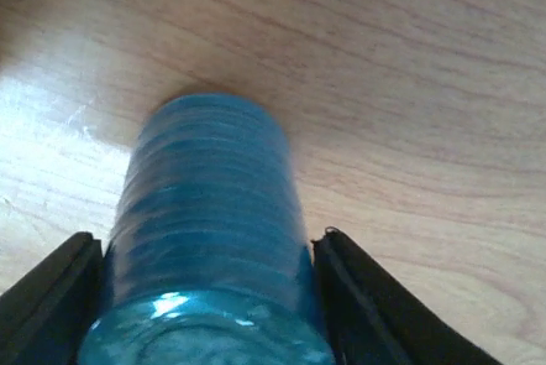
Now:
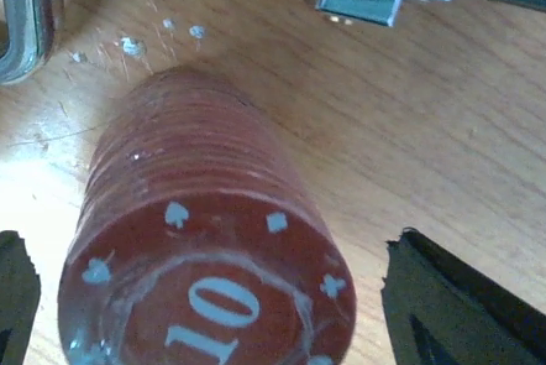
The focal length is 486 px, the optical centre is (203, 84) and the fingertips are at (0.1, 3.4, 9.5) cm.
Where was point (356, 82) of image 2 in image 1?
out of view
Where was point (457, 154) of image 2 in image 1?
[183, 0]
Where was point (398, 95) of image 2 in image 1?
out of view
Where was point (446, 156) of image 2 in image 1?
[172, 4]
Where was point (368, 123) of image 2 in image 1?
out of view
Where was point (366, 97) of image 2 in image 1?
out of view
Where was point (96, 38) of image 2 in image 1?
out of view
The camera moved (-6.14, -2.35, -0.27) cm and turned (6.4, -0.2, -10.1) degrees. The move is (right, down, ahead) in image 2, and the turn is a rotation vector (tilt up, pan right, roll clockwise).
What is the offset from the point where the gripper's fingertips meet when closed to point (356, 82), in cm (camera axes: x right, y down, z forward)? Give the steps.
In image 1: out of view, so can't triangulate
Depth ≈ 10.9 cm
Right of the camera = (x - centre x) * depth / focal length = (356 - 203) * 10.9 / 486 = 3.4 cm
Down from the camera = (y - centre y) * depth / focal length = (82 - 84) * 10.9 / 486 = 0.0 cm
From the fingertips = (right, down, depth) - fingertips = (3.4, 0.0, 10.9) - (0.1, 3.4, 9.5) = (3.3, -3.4, 1.4) cm
Between the fingers? no
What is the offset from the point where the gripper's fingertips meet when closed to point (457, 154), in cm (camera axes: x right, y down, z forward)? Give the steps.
In image 1: (183, 0)
Lens distortion: small
With the camera's turn undone = (183, 0) rotated by (-6.4, 0.2, 10.1) degrees = (195, 53)
Shift in x = 195 - 457 = -262 px
Pixels from centre = 195 - 203 = -8 px
Depth = (focal length * move right - pixels from centre * move ahead) / shift = (486 * (-6.14) - (-8) * (-0.27)) / (-262) = (-2984.04 - 2.16) / (-262) = -2986.2 / (-262) = 11.4 cm
Right of the camera = (x - centre x) * depth / focal length = (457 - 203) * 11.4 / 486 = 6.0 cm
Down from the camera = (y - centre y) * depth / focal length = (154 - 84) * 11.4 / 486 = 1.6 cm
From the fingertips = (right, down, depth) - fingertips = (6.0, 1.6, 11.4) - (0.1, 3.4, 9.5) = (5.9, -1.8, 1.9) cm
Between the fingers? no
